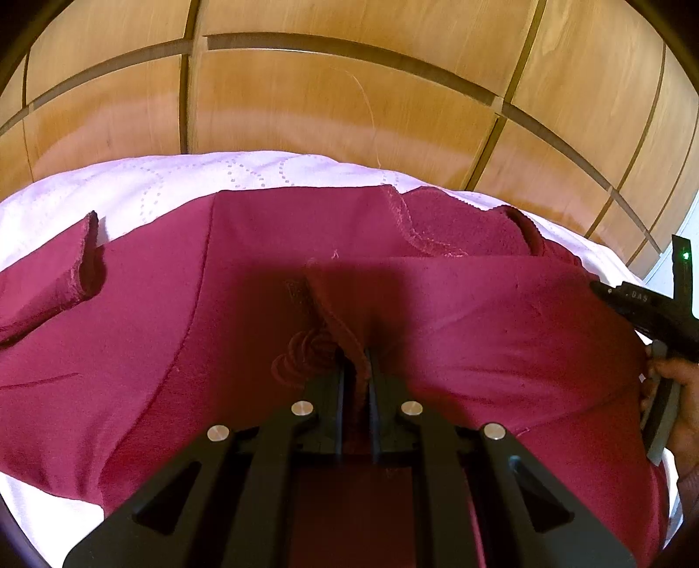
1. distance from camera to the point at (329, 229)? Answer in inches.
6.4 inches
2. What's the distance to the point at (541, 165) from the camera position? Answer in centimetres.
32.1 centimetres
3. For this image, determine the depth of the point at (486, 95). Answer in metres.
0.249 metres
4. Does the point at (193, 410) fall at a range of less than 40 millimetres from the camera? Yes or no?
no
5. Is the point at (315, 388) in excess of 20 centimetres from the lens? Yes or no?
no
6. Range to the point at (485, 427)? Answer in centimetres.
6.3 centimetres
